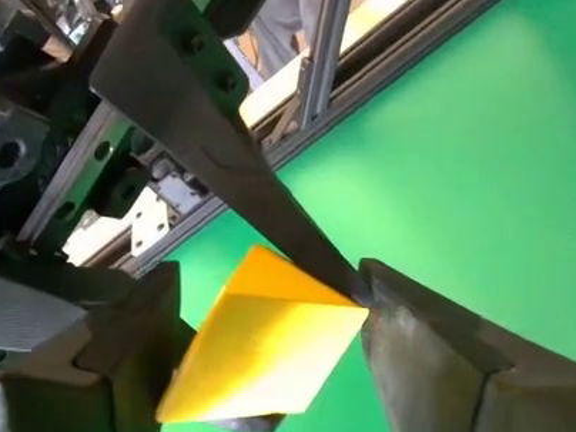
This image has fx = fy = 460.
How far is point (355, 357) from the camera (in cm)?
25.8
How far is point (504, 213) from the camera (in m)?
0.253
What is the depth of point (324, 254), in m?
0.098
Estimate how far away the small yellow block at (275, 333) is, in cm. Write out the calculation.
Real span ≈ 3.5 cm
Edges: (224, 418), (310, 277)
Span in pixels = √((310 - 224)² + (418 - 277)²) = 165 px
Depth = focal length × real span / span in pixels = 460 × 3.5 / 165 = 9.8 cm
